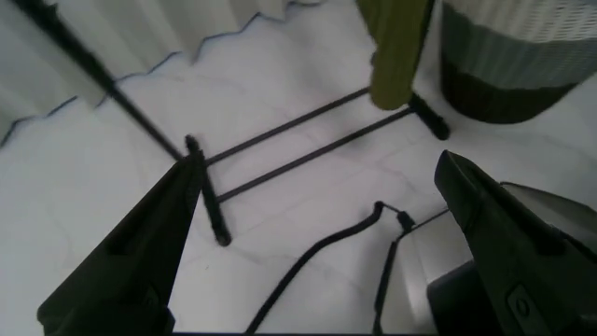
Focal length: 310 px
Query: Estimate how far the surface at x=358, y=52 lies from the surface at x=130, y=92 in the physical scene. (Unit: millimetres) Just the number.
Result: 887
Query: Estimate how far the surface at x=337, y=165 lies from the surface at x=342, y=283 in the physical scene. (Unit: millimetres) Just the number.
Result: 335
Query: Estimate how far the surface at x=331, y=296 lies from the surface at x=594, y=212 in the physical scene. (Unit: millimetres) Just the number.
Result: 546
